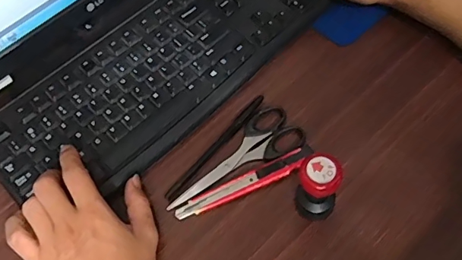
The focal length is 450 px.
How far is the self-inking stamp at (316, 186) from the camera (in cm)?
39.5
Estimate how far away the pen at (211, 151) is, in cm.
46.2
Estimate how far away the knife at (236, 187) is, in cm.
43.4
